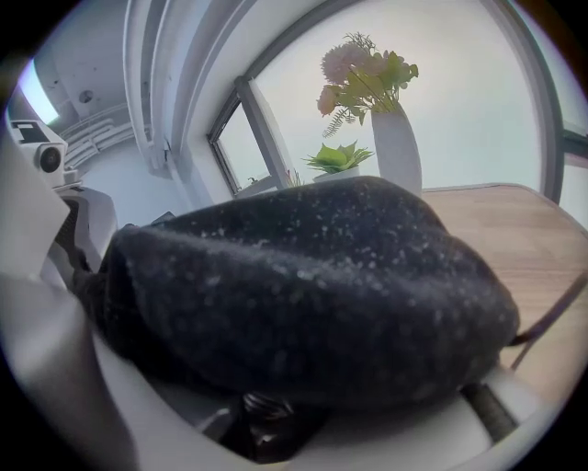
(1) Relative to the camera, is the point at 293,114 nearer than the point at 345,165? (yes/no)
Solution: No.
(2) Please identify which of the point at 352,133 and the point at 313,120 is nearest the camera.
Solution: The point at 352,133.
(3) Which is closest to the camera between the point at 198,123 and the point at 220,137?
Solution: The point at 198,123.
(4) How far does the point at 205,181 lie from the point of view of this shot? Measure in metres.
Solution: Roughly 1.447 metres.
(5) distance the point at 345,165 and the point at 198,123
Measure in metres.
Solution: Roughly 1.743 metres.
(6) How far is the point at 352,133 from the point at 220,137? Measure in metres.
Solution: Roughly 1.731 metres.
